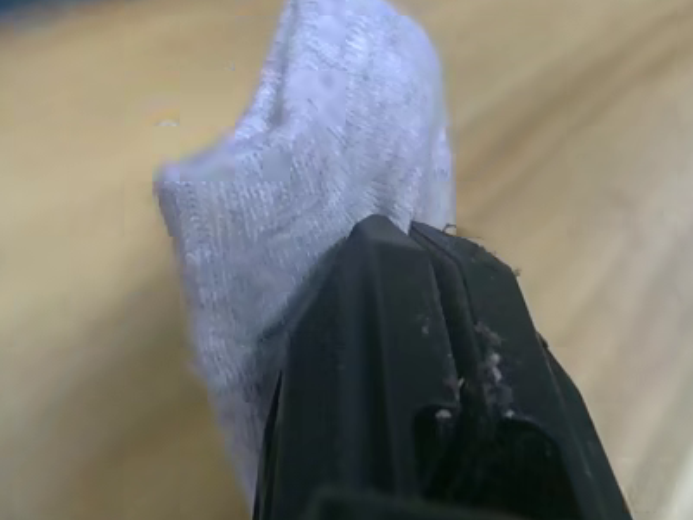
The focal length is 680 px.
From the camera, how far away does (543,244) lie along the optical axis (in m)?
0.237

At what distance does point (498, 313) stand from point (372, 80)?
0.051m

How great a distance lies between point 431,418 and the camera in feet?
0.202

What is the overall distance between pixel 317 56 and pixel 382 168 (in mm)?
21

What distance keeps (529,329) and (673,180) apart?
231 millimetres

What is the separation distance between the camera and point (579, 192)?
254mm

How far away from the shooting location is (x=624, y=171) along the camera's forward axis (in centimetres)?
26.5

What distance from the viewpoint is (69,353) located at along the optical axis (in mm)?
158

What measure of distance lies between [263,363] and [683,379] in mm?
184

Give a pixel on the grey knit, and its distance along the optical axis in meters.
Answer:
(311, 164), 0.087 meters

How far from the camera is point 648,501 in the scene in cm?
19.8

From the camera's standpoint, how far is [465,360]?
0.217 ft

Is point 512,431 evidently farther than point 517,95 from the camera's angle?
No

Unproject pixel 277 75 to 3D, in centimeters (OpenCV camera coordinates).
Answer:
(-1.0, -2.7, 9.9)

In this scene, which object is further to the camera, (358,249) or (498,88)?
(498,88)

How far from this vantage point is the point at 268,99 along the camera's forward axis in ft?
0.311

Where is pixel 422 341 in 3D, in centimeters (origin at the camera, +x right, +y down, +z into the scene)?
(0.7, 0.8, 6.6)

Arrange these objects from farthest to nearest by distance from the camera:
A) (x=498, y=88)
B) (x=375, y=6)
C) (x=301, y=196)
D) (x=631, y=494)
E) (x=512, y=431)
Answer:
(x=498, y=88) > (x=631, y=494) > (x=375, y=6) > (x=301, y=196) > (x=512, y=431)
